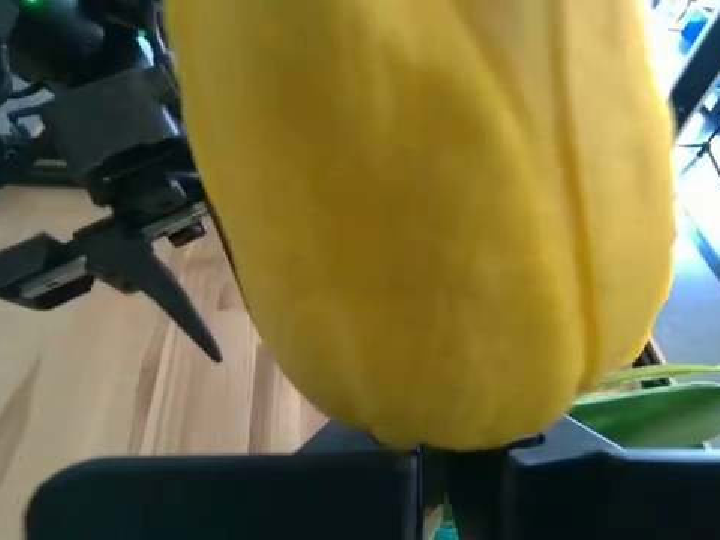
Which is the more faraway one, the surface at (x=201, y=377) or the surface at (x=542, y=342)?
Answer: surface at (x=201, y=377)
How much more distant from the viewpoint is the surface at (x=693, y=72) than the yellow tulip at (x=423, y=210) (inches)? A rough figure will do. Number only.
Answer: 76
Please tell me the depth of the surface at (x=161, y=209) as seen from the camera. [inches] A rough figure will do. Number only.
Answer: 10
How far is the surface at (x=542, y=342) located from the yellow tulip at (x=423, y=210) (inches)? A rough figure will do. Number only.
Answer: 1
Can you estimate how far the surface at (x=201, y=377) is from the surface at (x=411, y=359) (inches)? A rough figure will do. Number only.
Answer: 17
